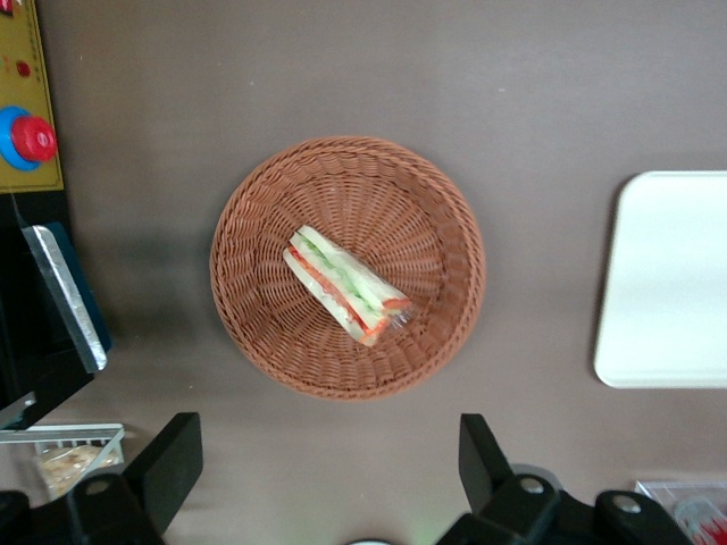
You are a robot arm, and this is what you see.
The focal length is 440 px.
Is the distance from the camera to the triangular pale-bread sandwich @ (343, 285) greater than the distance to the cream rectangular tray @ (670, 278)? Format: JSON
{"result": false}
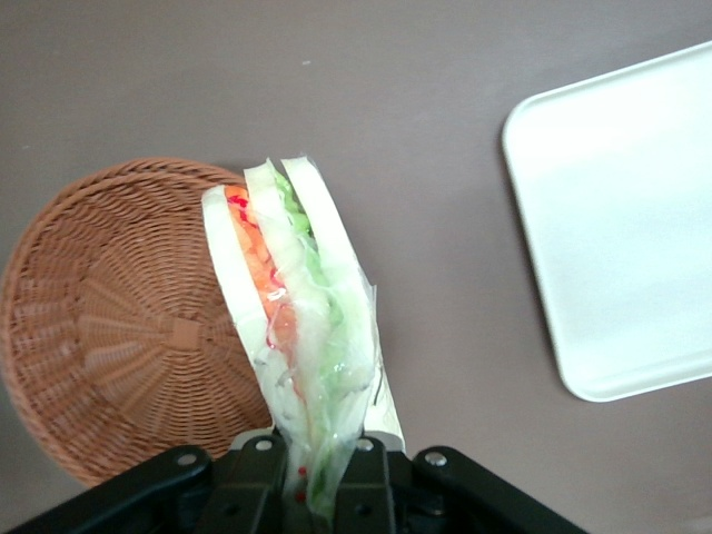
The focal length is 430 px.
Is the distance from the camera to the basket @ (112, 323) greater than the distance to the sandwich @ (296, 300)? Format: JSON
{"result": true}
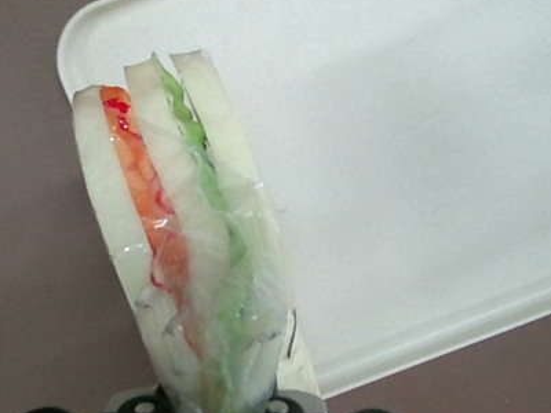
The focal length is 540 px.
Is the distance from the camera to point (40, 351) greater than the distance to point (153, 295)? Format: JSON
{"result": true}
